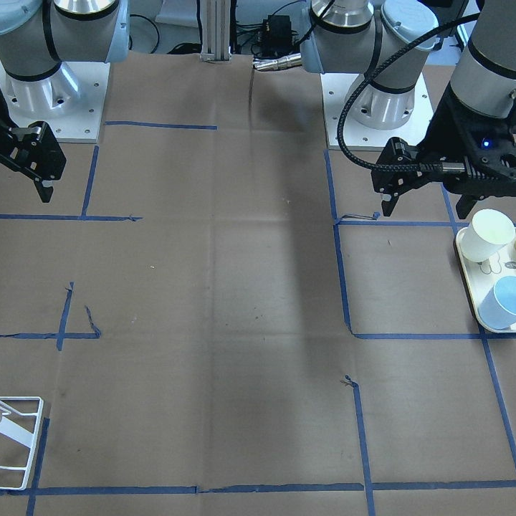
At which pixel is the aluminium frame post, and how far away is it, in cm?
(215, 14), 109.0 cm
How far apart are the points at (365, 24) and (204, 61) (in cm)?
41.9
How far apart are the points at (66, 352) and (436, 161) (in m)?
0.640
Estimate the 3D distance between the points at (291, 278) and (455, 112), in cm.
49.9
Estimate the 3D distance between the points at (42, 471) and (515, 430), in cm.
73.5
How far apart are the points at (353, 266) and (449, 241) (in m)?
0.203
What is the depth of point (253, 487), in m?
0.739
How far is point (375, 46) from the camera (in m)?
0.937
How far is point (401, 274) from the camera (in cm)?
93.7
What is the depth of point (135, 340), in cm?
84.2
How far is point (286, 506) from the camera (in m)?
0.729
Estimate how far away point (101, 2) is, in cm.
87.9
